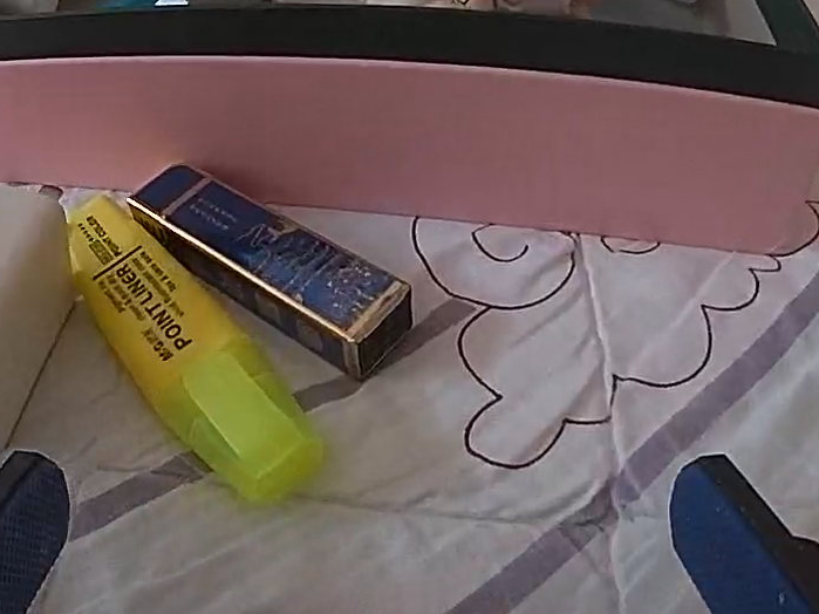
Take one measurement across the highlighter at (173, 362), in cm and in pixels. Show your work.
Real size ≈ 2.6 cm
Edges: (139, 393), (227, 314)
Apparent size = √((227 - 139)² + (393 - 314)²) = 118 px
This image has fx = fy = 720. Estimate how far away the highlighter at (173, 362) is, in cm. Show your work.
Depth = focal length × real size / apparent size = 720 × 2.6 / 118 = 15.9 cm
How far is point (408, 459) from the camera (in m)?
0.140
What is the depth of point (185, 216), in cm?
17.7
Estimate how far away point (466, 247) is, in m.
0.181
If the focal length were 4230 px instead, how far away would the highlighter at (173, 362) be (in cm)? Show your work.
Depth = focal length × real size / apparent size = 4230 × 2.6 / 118 = 93.2 cm
